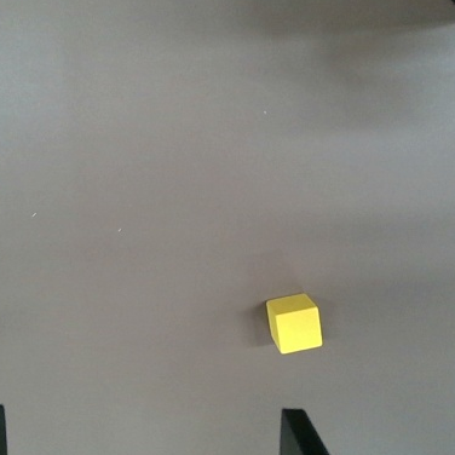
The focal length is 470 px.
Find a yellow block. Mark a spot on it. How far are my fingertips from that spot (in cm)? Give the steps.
Where the fingertips would meet: pixel (147, 420), depth ≈ 16.4 cm
Yellow block: pixel (294, 320), depth ≈ 52.8 cm
Forward = object depth - fingertip depth = 52.8 - 16.4 = 36.4 cm
Right of the fingertips ≈ 14.2 cm
Down from the fingertips ≈ 1.9 cm
Total distance = √(forward² + right² + down²) = √(36.4² + 14.2² + 1.9²) = 39.1 cm
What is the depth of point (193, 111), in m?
0.51
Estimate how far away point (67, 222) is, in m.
0.54
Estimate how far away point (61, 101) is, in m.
0.51
